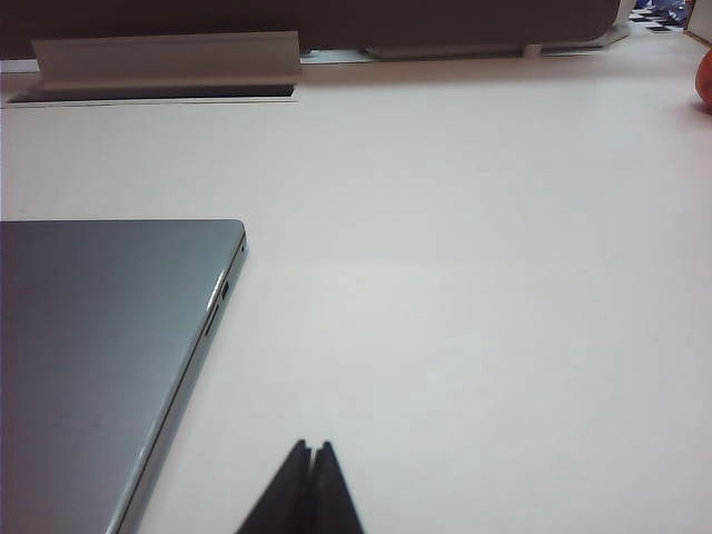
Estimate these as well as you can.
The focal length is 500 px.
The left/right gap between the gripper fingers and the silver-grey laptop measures 13.3 centimetres to the left.
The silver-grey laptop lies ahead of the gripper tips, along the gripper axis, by 16.7 centimetres.
